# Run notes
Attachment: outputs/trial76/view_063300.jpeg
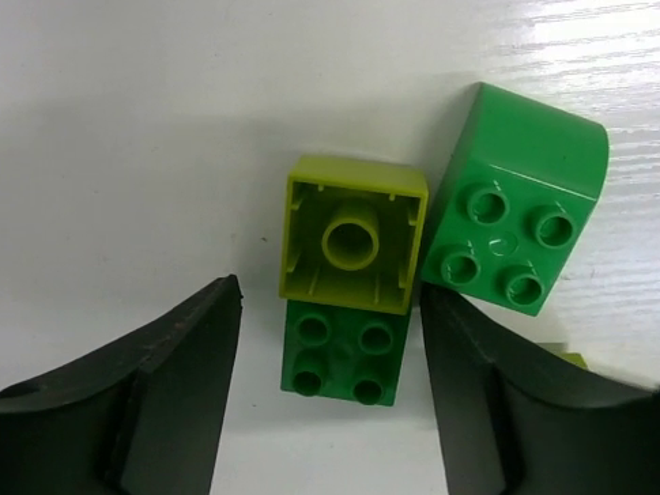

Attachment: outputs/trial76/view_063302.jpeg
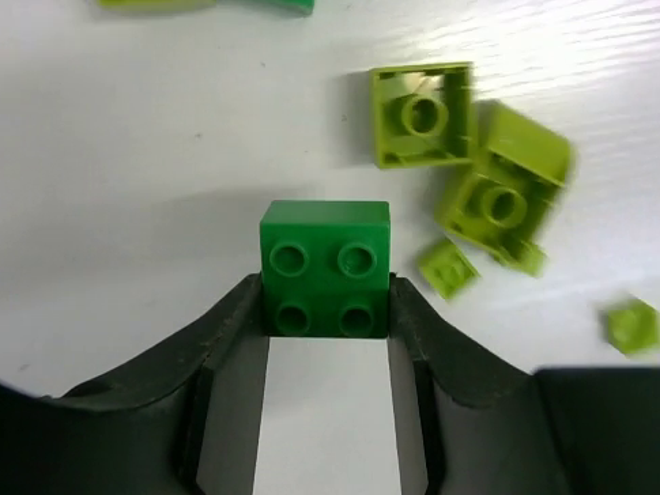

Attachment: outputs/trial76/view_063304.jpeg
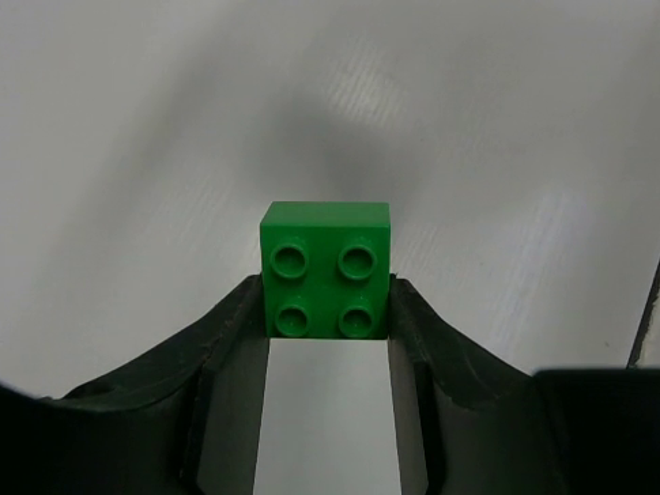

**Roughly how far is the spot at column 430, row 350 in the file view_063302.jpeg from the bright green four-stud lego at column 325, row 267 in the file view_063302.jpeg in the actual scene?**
The Euclidean distance from the spot at column 430, row 350 in the file view_063302.jpeg to the bright green four-stud lego at column 325, row 267 in the file view_063302.jpeg measures 1.7 inches.

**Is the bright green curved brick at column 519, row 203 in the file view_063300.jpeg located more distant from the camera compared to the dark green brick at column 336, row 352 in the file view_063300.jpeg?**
no

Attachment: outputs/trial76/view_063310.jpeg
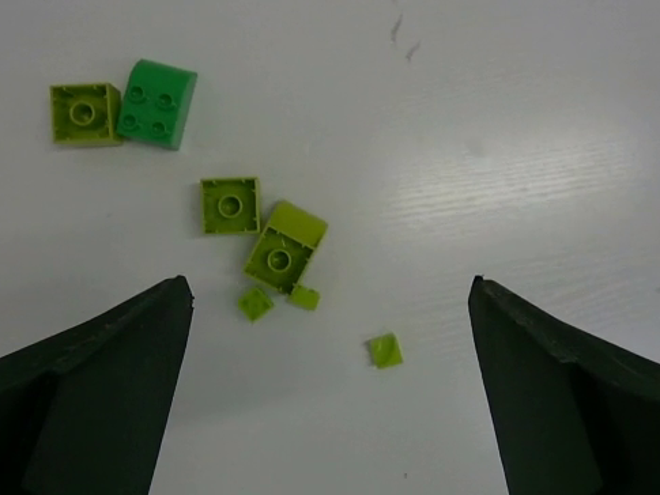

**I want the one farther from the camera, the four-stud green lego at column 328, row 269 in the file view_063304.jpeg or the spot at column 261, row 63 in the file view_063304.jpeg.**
Checking the four-stud green lego at column 328, row 269 in the file view_063304.jpeg against the spot at column 261, row 63 in the file view_063304.jpeg, the farther from the camera turns out to be the spot at column 261, row 63 in the file view_063304.jpeg.

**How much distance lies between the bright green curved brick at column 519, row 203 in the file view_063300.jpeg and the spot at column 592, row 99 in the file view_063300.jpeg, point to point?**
The estimated distance from the spot at column 592, row 99 in the file view_063300.jpeg to the bright green curved brick at column 519, row 203 in the file view_063300.jpeg is 1.4 inches.

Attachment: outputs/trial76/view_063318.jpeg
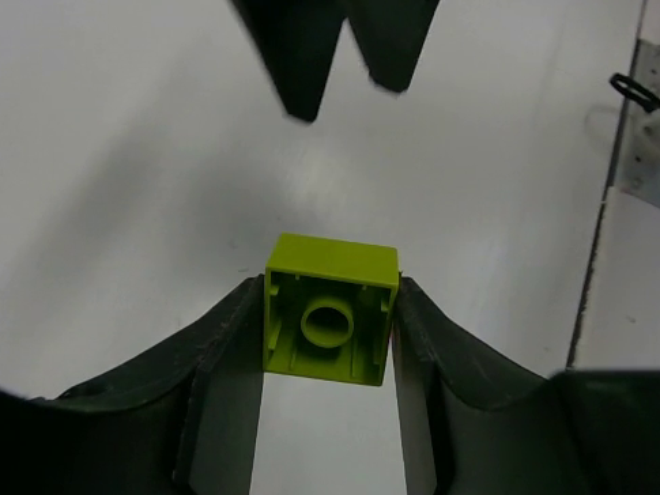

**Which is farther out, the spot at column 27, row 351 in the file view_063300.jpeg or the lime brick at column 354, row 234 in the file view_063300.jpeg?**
Ranking the spot at column 27, row 351 in the file view_063300.jpeg and the lime brick at column 354, row 234 in the file view_063300.jpeg by depth, the farther comes out as the spot at column 27, row 351 in the file view_063300.jpeg.

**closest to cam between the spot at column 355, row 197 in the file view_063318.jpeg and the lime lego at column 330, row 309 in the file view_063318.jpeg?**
Of the spot at column 355, row 197 in the file view_063318.jpeg and the lime lego at column 330, row 309 in the file view_063318.jpeg, nearest the camera position is the lime lego at column 330, row 309 in the file view_063318.jpeg.

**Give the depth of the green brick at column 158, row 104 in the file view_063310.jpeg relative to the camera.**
The green brick at column 158, row 104 in the file view_063310.jpeg appears at a camera distance of 11.5 inches.

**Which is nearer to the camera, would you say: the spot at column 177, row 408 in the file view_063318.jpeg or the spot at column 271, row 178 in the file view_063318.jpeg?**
Comparing the spot at column 177, row 408 in the file view_063318.jpeg and the spot at column 271, row 178 in the file view_063318.jpeg, the smaller distance from the camera belongs to the spot at column 177, row 408 in the file view_063318.jpeg.

